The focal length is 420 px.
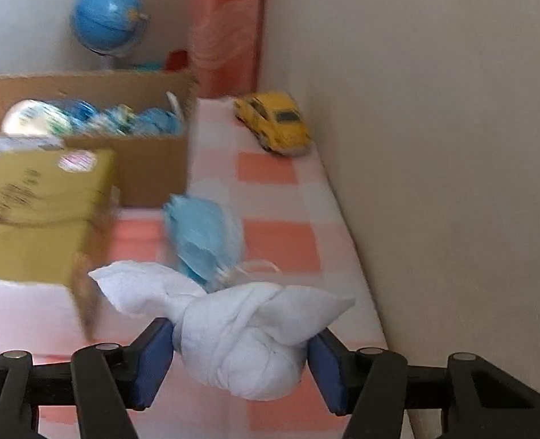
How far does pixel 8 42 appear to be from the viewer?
1094 mm

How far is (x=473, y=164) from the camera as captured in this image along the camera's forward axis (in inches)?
6.96

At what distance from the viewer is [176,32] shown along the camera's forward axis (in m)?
1.19

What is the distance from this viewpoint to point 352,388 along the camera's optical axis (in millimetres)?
93

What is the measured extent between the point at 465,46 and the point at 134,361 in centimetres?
19.1

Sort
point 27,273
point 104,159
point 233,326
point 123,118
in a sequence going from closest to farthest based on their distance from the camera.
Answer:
point 233,326
point 27,273
point 104,159
point 123,118

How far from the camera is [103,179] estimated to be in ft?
0.82

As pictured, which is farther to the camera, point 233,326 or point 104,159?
point 104,159

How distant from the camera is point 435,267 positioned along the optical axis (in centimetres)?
20.7

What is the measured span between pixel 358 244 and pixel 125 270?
0.663 ft

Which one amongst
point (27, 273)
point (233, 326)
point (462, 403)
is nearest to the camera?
point (462, 403)

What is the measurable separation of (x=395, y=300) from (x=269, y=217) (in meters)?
0.12

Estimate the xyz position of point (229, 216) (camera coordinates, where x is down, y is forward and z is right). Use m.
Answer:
(-0.002, 0.286, -0.027)

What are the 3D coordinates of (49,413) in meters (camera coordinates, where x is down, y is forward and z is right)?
(0.098, 0.177, -0.110)

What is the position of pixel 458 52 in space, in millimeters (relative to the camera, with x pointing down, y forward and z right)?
(-82, 182, 93)

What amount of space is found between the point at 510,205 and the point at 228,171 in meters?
0.27

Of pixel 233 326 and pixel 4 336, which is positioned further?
pixel 4 336

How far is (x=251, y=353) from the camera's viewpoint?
121 mm

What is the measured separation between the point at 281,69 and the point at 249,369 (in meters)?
0.58

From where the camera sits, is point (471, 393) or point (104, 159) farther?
point (104, 159)

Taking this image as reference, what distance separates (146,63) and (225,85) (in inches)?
17.40

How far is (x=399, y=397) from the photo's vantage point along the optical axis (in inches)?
2.93

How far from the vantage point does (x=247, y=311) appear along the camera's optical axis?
0.413 feet
